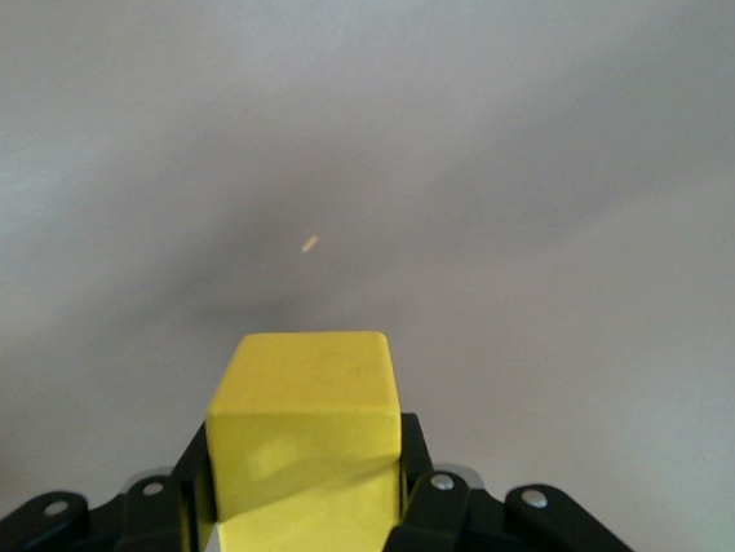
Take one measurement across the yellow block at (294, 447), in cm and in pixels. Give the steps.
True span ≈ 4.8 cm
Endpoints: (209, 447), (399, 447)
Apparent span = 399 - 209 = 190 px
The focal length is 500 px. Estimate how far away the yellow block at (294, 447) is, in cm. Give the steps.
Depth = focal length * true span / apparent span = 500 * 4.8 / 190 = 12.6 cm
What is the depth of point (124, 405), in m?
0.318
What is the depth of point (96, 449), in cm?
33.0
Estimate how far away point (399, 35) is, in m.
0.242
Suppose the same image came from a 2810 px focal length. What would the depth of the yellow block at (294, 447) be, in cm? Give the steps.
Depth = focal length * true span / apparent span = 2810 * 4.8 / 190 = 71.0 cm
